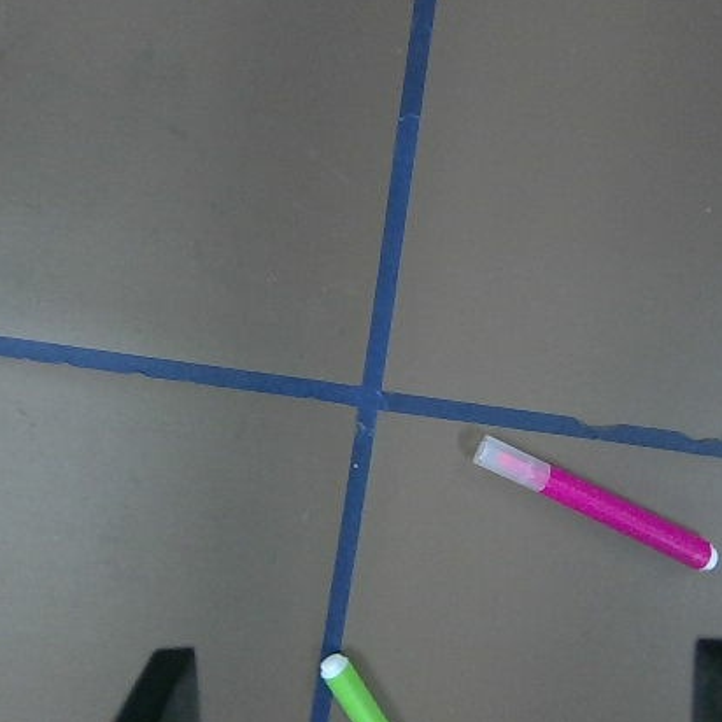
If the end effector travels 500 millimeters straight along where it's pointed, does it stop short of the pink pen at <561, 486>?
No
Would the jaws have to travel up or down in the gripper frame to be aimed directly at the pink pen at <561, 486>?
Go down.
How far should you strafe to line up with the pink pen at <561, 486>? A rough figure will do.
It's 8 centimeters to the right.
